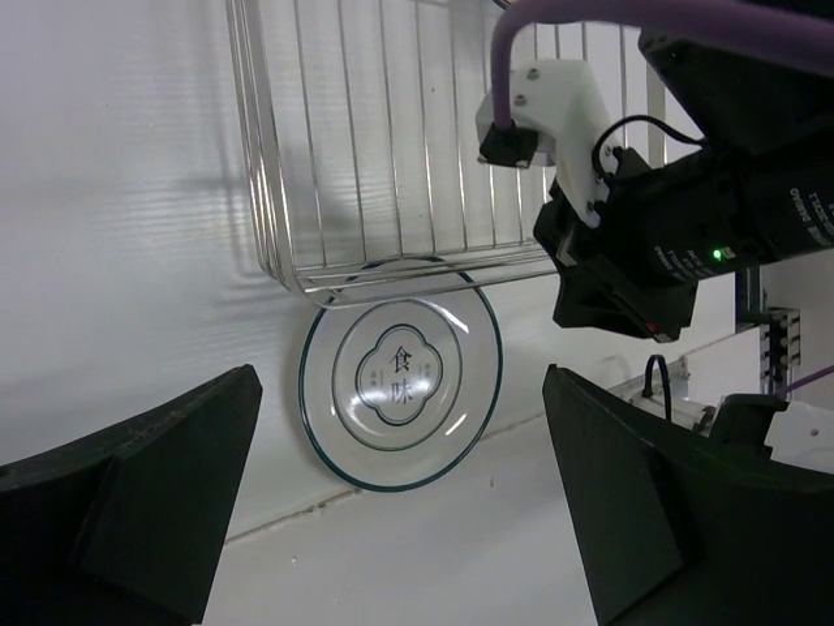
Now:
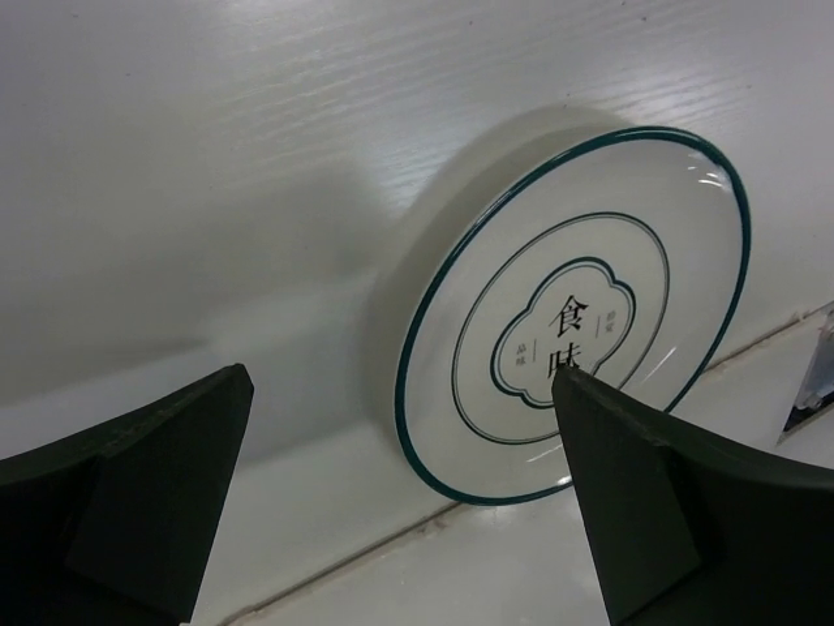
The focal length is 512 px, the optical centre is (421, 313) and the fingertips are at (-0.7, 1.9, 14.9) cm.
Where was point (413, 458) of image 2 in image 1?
[315, 444]
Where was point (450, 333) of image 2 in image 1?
[329, 355]
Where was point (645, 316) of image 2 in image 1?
[449, 371]
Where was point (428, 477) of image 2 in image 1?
[328, 462]
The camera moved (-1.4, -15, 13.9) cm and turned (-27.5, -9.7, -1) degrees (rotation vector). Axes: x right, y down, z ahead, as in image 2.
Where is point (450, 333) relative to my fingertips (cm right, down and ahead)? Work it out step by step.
Same point in image 1: (329, 355)
Lens distortion: small
Without the rotation = (329, 355) rotated by (27.5, 9.7, 1) degrees = (416, 98)
Parallax in y = 98 - 333 = -235 px
Pixels from centre = 98 - 313 = -215 px
Depth = (focal length × move down - pixels from centre × move ahead) / parallax = (512 × (-15) - (-215) × 13.9) / (-235) = (-7680 - (-2988.5)) / (-235) = -4691.5 / (-235) = 20.0 cm
Right of the camera = (x - centre x) × depth / focal length = (450 - 421) × 20.0 / 512 = 1.1 cm
Down from the camera = (y - centre y) × depth / focal length = (333 - 313) × 20.0 / 512 = 0.8 cm
Offset = (right, down, depth) - fingertips = (1.1, 0.8, 20.0) - (-0.7, 1.9, 14.9) = (1.8, -1.1, 5.1) cm
If I closed now, would that point be between the fingertips? no
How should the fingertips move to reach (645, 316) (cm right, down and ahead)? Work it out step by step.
Same point in image 1: (449, 371)
Lens distortion: small
Without the rotation = (449, 371) rotated by (27.5, 9.7, 1) degrees = (545, 115)
Parallax in y = 115 - 316 = -201 px
Pixels from centre = 115 - 313 = -198 px
Depth = (focal length × move down - pixels from centre × move ahead) / parallax = (512 × (-15) - (-198) × 13.9) / (-201) = (-7680 - (-2752.2)) / (-201) = -4927.8 / (-201) = 24.5 cm
Right of the camera = (x - centre x) × depth / focal length = (645 - 421) × 24.5 / 512 = 10.7 cm
Down from the camera = (y - centre y) × depth / focal length = (316 - 313) × 24.5 / 512 = 0.1 cm
Offset = (right, down, depth) - fingertips = (10.7, 0.1, 24.5) - (-0.7, 1.9, 14.9) = (11.4, -1.8, 9.6) cm
If I closed now, would that point be between the fingertips? no
